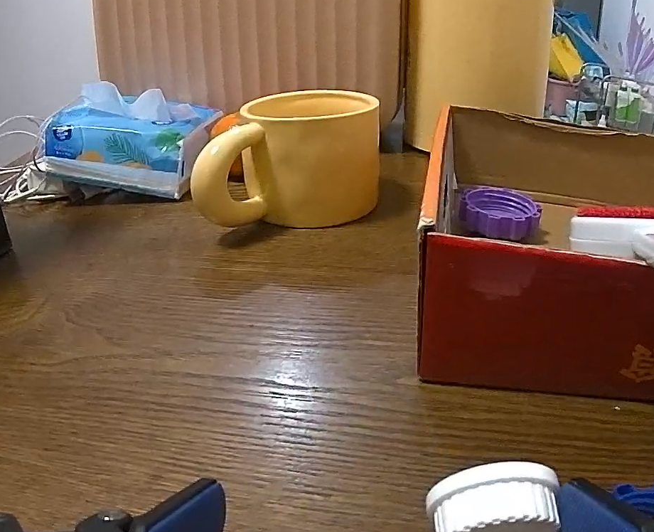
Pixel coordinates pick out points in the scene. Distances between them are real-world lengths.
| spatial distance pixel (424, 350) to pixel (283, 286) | 10.8cm. |
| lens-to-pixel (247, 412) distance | 21.2cm. |
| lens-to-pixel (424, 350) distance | 21.1cm. |
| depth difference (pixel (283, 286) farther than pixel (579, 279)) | 12.0cm. |
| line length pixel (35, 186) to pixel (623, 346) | 49.0cm. |
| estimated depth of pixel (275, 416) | 20.9cm. |
